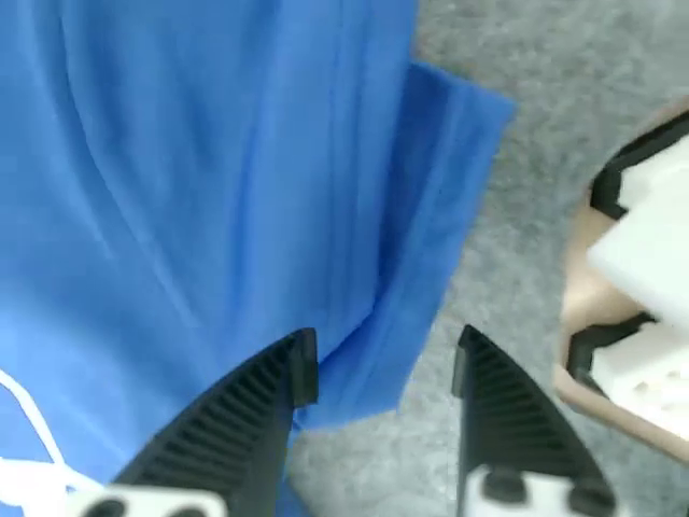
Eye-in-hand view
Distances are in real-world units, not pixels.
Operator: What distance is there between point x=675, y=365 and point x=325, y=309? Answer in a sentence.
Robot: Point x=325, y=309 lies at a distance from point x=675, y=365 of about 0.101 m.
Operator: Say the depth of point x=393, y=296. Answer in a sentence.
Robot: Point x=393, y=296 sits 0.145 m from the camera.
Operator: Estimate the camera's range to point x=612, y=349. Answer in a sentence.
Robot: The camera is separated from point x=612, y=349 by 0.151 m.
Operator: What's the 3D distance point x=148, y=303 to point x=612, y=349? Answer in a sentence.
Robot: Going straight from point x=148, y=303 to point x=612, y=349 covers 0.147 m.
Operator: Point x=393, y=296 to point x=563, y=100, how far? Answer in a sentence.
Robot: A straight line from point x=393, y=296 to point x=563, y=100 would be 0.071 m long.
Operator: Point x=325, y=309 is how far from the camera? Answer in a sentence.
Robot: In camera coordinates, point x=325, y=309 has a depth of 0.148 m.
